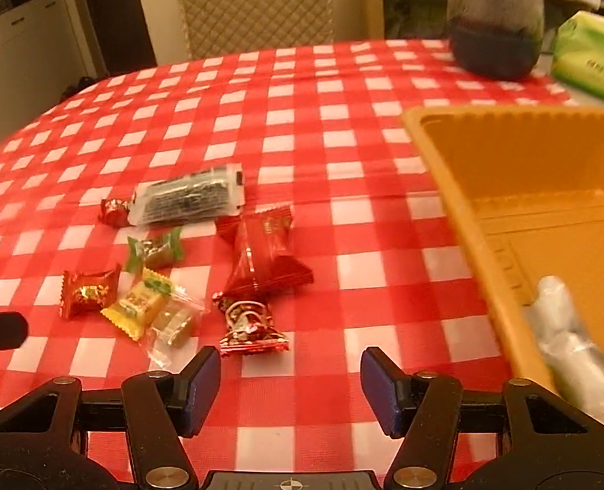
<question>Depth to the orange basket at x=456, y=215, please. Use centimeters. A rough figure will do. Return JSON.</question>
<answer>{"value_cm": 19}</answer>
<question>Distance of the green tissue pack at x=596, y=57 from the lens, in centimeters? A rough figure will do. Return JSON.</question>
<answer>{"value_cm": 40}</answer>
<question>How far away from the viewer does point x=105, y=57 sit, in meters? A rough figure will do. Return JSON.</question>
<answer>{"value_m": 2.78}</answer>
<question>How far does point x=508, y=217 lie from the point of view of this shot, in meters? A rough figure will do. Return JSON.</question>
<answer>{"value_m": 0.27}</answer>
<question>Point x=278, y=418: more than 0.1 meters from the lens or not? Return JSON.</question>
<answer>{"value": true}</answer>
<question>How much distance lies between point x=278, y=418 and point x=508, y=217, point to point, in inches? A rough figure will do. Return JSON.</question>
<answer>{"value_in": 8}</answer>
